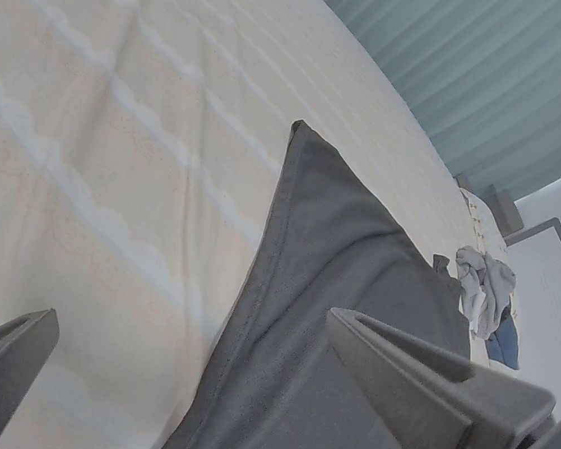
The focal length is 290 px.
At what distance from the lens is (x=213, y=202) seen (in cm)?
20.2

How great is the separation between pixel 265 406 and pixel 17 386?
152 millimetres

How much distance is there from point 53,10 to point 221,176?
0.19m

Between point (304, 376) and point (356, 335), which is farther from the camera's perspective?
point (304, 376)

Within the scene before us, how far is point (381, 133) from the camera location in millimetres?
618

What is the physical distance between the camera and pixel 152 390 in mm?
132

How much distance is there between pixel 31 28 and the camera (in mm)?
117

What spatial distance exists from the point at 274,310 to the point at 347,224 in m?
0.14

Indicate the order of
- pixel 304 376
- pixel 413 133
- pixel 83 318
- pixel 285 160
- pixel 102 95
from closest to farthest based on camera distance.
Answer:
1. pixel 83 318
2. pixel 102 95
3. pixel 304 376
4. pixel 285 160
5. pixel 413 133

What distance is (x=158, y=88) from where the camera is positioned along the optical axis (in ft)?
0.63

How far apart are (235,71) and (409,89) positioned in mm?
1595

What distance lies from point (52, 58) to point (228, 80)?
0.576 feet

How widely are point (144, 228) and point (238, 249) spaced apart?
7.2 centimetres

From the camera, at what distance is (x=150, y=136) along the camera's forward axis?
0.17m

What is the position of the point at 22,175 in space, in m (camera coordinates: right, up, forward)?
(-0.126, 0.021, 0.104)

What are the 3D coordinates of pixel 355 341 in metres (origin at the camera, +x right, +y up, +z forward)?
(0.023, -0.034, 0.087)

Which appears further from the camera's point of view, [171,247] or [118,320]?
[171,247]

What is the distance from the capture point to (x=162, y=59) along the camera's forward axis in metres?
0.21

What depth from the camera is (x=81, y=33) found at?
5.84 inches

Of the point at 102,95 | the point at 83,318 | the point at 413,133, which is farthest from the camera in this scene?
the point at 413,133

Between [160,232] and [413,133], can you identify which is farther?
[413,133]

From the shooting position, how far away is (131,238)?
0.15 metres

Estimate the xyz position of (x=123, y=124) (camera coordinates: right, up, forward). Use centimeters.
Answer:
(-9.9, 6.4, 16.1)
